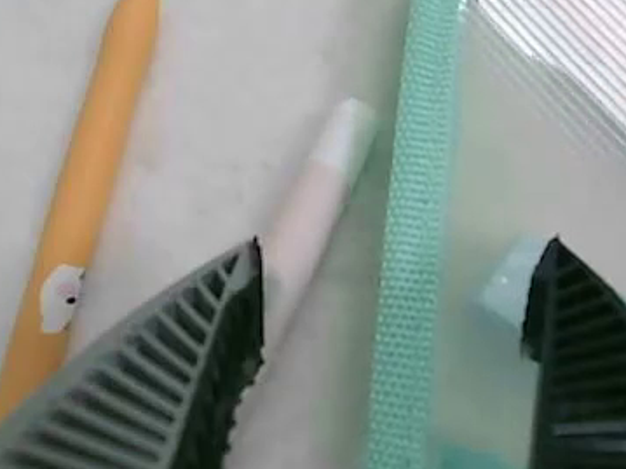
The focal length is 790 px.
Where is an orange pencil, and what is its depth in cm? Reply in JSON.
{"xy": [35, 351], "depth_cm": 16.2}
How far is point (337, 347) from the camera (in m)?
0.16
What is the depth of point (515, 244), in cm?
16.2
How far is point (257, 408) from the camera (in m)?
0.16
